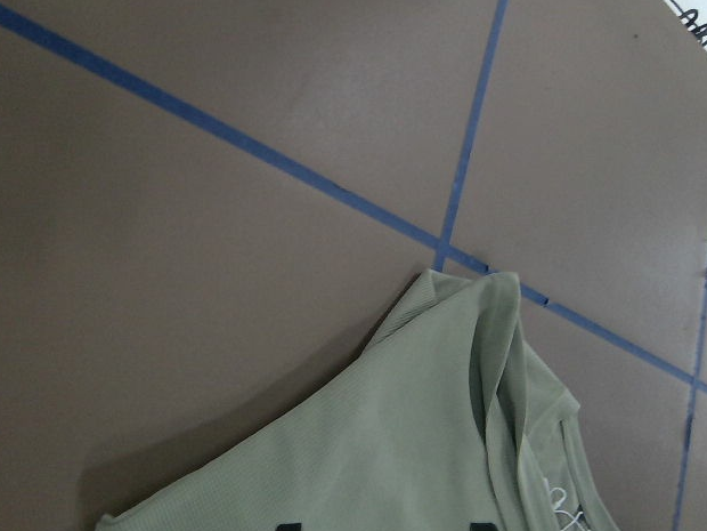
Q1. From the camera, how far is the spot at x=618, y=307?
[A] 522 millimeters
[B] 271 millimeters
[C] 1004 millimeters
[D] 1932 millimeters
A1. [A] 522 millimeters

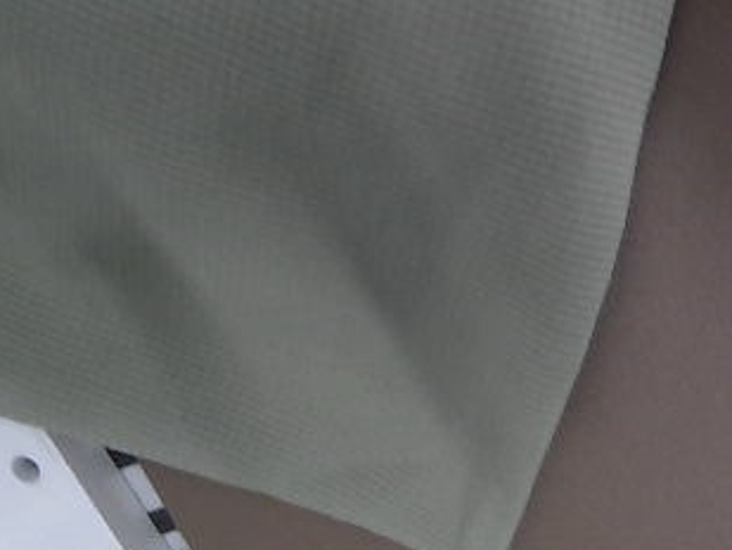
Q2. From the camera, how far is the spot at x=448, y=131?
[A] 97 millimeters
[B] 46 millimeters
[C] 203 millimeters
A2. [C] 203 millimeters

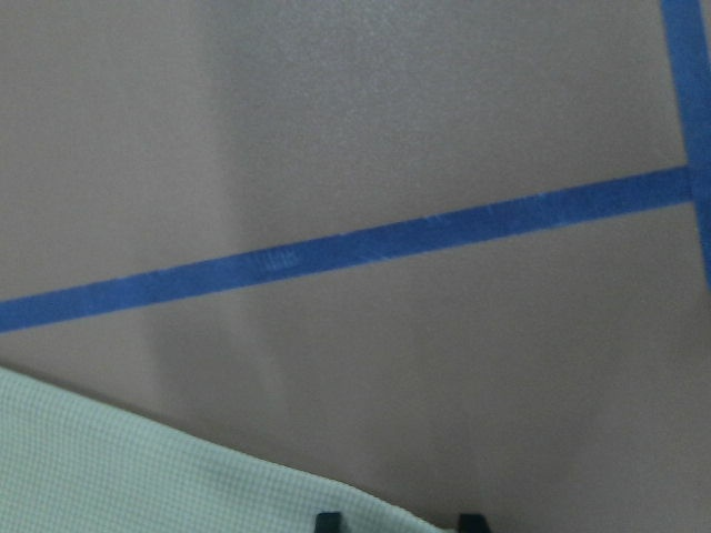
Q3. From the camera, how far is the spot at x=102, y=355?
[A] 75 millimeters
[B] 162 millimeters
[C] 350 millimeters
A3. [B] 162 millimeters

